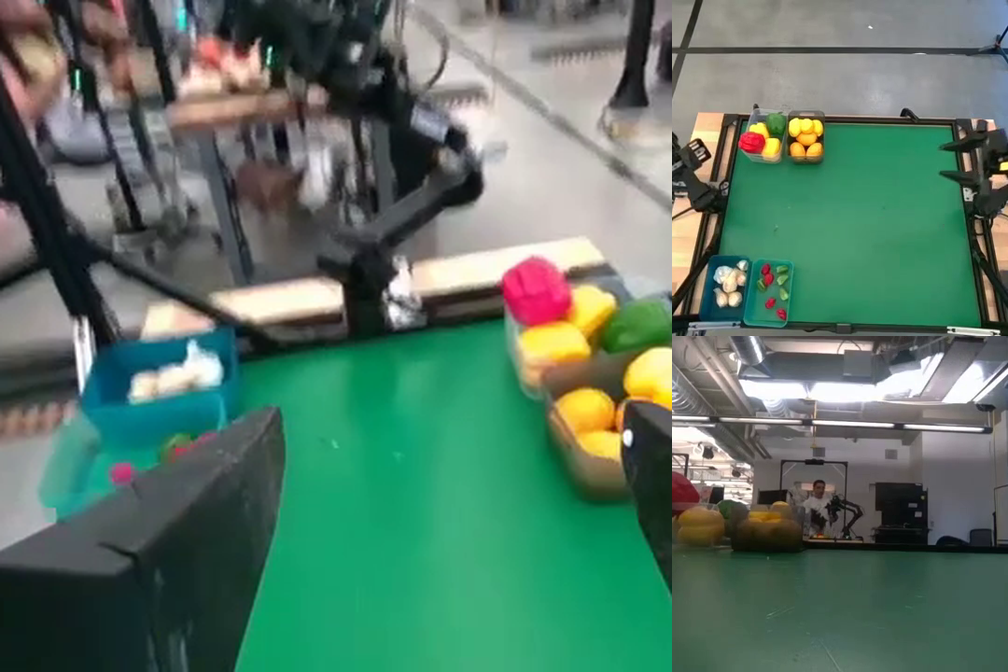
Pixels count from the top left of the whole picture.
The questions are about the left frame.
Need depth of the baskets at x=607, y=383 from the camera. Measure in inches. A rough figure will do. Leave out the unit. 26
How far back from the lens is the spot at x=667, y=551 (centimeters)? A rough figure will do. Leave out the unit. 9
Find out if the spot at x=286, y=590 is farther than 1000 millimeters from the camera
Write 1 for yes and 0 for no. 0
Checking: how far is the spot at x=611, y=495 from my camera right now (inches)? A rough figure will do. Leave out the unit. 23
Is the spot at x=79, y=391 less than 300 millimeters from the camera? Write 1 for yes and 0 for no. 0
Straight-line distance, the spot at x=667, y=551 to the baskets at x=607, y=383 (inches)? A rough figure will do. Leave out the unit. 25
